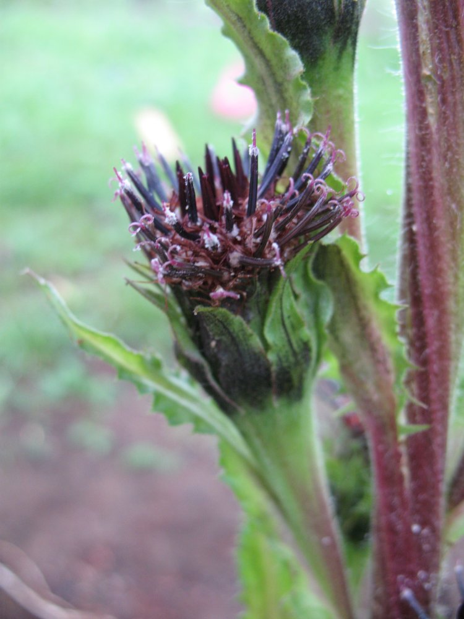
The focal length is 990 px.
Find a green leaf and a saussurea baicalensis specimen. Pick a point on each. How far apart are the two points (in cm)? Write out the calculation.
Green leaf: at (149, 377), depth ~ 10.1 cm
Saussurea baicalensis specimen: at (234, 241), depth ~ 8.5 cm
Gap in the image plane ~ 1.5 cm
Depth gap = 10.1 - 8.5 = 1.6 cm
Distance = sqrt(gap in the image plane**2 + depth gap**2) = sqrt(1.5**2 + 1.6**2) = 2.2 cm
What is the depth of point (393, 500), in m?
0.097
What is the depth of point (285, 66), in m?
0.086
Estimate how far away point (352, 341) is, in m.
0.095
